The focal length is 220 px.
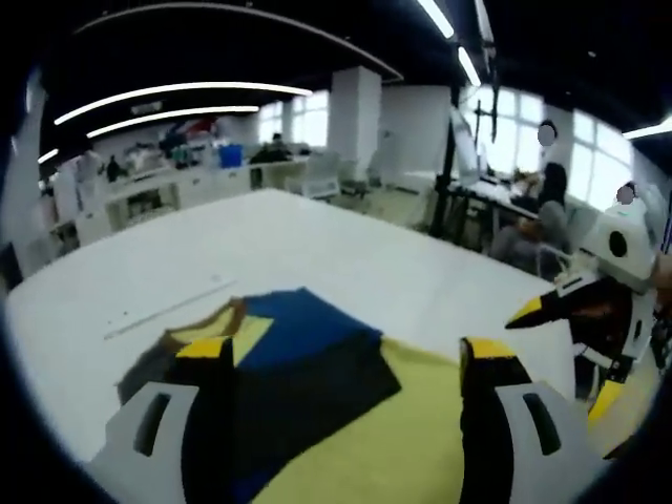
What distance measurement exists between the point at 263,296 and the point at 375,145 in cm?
450.0

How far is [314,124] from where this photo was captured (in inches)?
187.68

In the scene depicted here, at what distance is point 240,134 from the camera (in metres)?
5.115

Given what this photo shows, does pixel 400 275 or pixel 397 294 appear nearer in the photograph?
pixel 397 294

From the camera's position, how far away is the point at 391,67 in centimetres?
328.0

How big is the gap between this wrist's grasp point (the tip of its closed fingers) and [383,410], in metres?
0.126

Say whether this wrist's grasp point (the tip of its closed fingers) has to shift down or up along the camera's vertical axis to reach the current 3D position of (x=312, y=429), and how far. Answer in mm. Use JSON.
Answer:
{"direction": "down", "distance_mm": 115}

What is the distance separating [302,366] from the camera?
213mm

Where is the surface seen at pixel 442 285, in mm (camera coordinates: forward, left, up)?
(373, -177, -70)

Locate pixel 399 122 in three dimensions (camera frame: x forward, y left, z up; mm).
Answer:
(4142, -1172, 2643)

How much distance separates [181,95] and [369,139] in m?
4.862

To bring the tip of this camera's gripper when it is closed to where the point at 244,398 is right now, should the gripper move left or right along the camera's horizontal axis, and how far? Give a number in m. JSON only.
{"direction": "left", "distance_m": 0.097}

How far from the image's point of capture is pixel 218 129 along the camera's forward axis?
466.0cm

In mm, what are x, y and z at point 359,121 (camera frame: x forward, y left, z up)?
(3743, -284, 2357)

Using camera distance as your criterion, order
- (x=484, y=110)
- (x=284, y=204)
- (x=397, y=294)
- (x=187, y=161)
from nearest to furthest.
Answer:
1. (x=397, y=294)
2. (x=284, y=204)
3. (x=484, y=110)
4. (x=187, y=161)

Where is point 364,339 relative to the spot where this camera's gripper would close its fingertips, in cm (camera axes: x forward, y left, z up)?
(12.3, -2.7, -6.0)

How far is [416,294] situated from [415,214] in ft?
10.200

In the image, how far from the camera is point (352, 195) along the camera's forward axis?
11.289 feet

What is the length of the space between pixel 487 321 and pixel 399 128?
479.7 cm

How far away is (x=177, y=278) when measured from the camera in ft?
1.097

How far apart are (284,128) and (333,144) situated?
201.3cm

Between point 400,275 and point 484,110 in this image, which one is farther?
point 484,110

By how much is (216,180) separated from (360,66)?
348.4 centimetres

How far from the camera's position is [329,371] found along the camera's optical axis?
0.693 ft

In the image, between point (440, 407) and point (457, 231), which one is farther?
point (457, 231)

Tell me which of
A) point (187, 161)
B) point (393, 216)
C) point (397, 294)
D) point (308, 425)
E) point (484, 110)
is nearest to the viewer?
point (308, 425)

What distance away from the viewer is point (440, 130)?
12.094 feet
